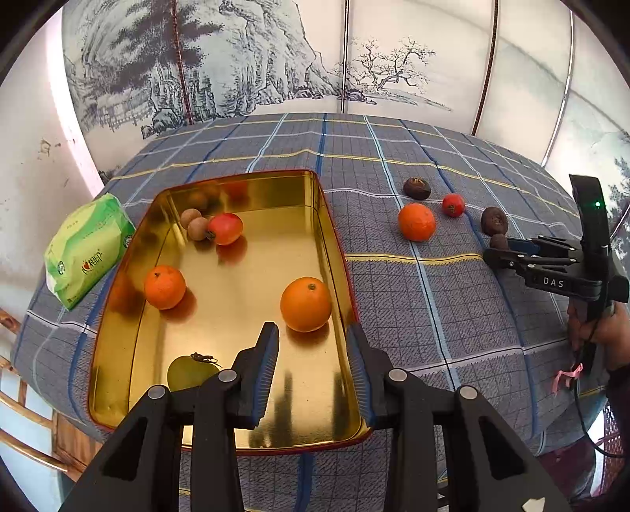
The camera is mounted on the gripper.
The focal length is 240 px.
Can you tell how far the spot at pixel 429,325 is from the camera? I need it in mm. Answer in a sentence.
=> I'd estimate 179 mm.
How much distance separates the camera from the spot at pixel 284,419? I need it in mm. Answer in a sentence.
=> The camera is 135 mm from the spot at pixel 284,419.
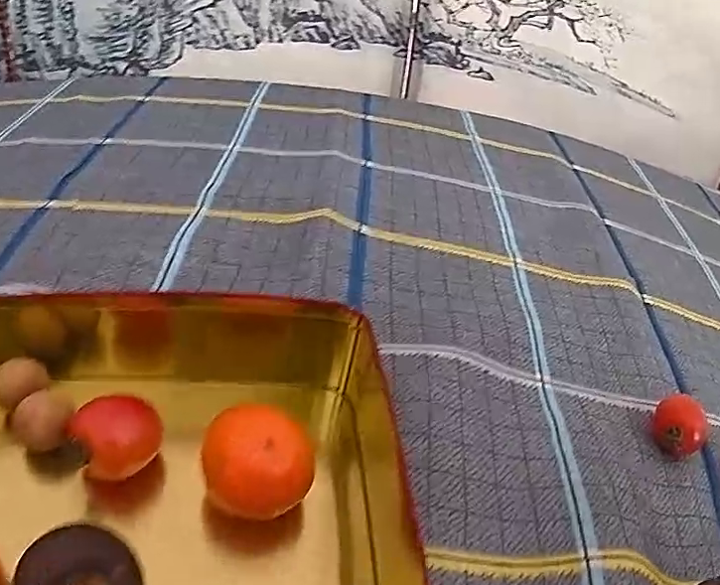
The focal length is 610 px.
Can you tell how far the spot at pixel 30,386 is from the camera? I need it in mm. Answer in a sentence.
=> I'd estimate 214 mm.
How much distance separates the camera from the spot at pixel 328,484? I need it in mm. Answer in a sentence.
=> The camera is 229 mm from the spot at pixel 328,484.
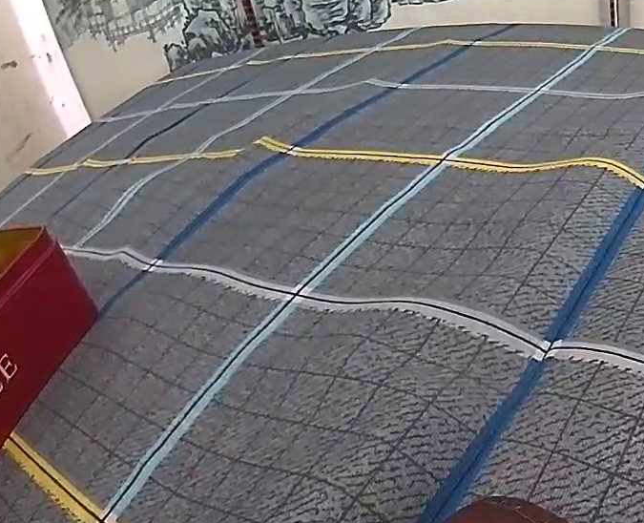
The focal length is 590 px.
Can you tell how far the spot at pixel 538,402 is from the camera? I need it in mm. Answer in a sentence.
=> I'd estimate 148 mm.
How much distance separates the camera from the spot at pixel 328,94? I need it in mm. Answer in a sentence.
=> The camera is 439 mm from the spot at pixel 328,94.
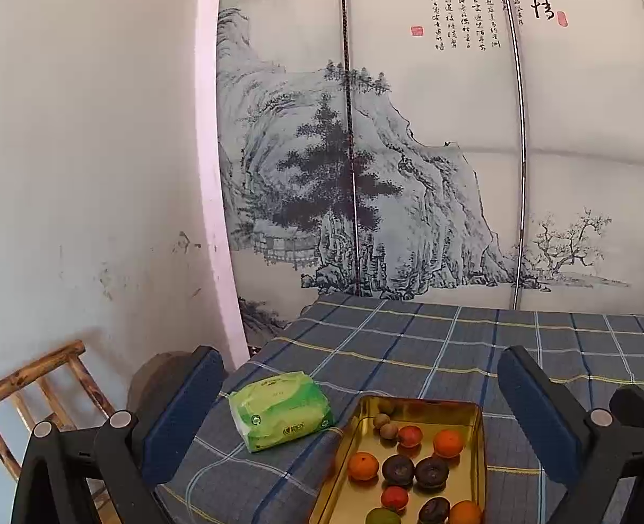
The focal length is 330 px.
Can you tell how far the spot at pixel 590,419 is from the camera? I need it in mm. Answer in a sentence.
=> I'd estimate 55 mm.
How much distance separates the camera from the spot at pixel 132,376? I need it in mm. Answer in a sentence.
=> The camera is 891 mm from the spot at pixel 132,376.
